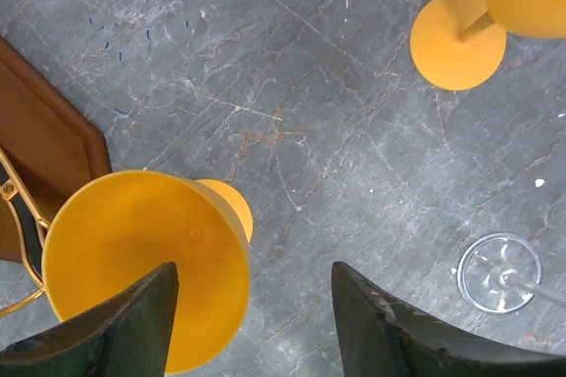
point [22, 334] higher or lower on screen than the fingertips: lower
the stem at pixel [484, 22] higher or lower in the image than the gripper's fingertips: higher
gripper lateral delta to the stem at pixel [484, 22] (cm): 16.0 to the right
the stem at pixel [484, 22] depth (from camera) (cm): 26.1
